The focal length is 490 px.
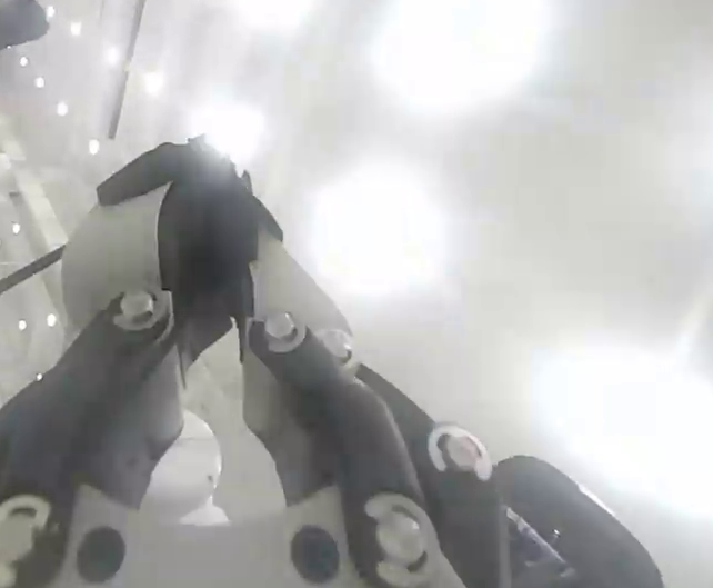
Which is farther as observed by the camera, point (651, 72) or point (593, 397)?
point (593, 397)

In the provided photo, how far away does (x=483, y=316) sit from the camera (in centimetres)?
515.0

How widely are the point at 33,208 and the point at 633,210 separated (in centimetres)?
681.4

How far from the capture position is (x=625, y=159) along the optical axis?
4.58 meters

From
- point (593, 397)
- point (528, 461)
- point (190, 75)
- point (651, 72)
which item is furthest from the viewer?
point (190, 75)

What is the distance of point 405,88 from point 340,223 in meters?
1.50

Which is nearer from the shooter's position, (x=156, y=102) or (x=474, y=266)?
(x=474, y=266)

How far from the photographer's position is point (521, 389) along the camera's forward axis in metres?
5.17

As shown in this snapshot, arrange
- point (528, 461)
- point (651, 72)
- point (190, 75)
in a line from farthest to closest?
point (190, 75) → point (651, 72) → point (528, 461)

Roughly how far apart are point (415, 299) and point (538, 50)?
2486 mm

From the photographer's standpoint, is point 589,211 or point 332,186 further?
point 332,186

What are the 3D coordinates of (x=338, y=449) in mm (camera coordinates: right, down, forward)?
(-4, 22, 81)

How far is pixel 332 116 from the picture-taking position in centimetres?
508.9

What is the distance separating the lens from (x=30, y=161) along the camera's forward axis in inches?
253.06

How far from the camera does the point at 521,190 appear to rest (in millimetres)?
4841

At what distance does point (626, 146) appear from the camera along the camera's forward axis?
14.956 ft

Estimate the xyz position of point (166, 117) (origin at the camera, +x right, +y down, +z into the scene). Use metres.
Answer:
(-2.451, -2.290, 5.796)

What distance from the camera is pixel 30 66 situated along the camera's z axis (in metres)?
6.17

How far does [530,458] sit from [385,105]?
480.1 cm

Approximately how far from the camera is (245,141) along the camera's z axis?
17.847ft

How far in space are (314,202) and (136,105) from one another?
9.836ft

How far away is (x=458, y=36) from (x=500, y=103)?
2.461 ft

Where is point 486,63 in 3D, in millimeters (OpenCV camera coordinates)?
(1141, -2124, 4687)
